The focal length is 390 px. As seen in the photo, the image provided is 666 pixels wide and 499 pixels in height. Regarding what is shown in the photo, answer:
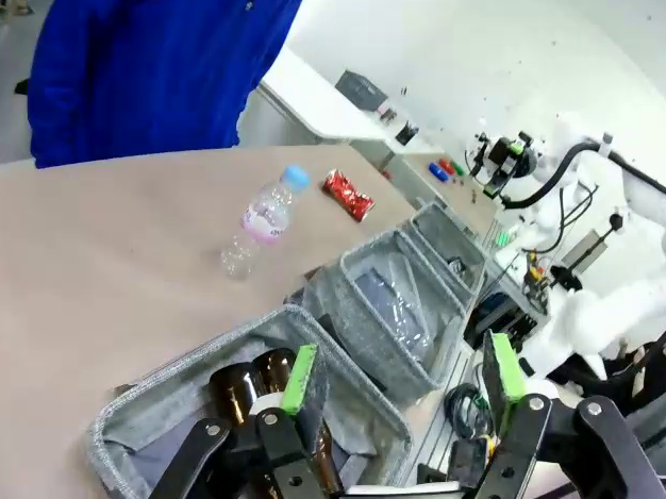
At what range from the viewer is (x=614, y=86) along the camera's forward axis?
1.720m

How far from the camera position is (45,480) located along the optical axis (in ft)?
0.674

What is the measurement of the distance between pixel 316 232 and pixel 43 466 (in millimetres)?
644

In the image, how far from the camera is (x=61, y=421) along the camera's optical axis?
251 mm

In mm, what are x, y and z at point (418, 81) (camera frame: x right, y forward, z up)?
(531, 2204, 1045)

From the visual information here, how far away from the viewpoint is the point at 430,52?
2123 mm

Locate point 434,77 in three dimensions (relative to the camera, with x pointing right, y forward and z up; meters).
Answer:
(0.625, 2.164, 1.064)

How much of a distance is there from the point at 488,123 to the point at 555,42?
2.304 feet

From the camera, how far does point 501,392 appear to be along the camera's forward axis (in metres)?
0.105

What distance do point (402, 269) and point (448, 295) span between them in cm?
10.1

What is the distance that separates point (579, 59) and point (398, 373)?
2.305m

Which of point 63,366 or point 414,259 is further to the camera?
point 414,259

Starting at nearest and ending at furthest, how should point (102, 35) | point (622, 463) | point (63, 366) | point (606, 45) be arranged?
point (622, 463) < point (63, 366) < point (102, 35) < point (606, 45)

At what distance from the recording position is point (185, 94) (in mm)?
586

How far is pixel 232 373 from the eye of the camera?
372 mm

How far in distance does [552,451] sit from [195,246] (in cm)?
51.0

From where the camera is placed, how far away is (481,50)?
200.7 centimetres

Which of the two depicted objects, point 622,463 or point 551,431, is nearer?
point 622,463

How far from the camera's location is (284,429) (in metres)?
0.094

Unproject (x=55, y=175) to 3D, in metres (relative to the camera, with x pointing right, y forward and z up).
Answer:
(-0.370, 0.415, 0.100)

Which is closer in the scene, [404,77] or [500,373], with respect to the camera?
[500,373]

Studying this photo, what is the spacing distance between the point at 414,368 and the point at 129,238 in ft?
1.307

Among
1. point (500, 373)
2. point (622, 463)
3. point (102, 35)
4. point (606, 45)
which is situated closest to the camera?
point (622, 463)
